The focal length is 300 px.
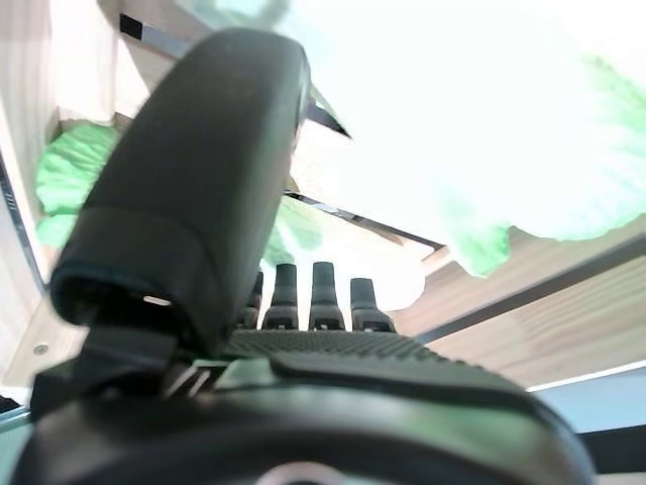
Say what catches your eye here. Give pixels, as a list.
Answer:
- pale greens (483, 152)

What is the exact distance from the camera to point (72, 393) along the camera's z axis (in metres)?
0.049
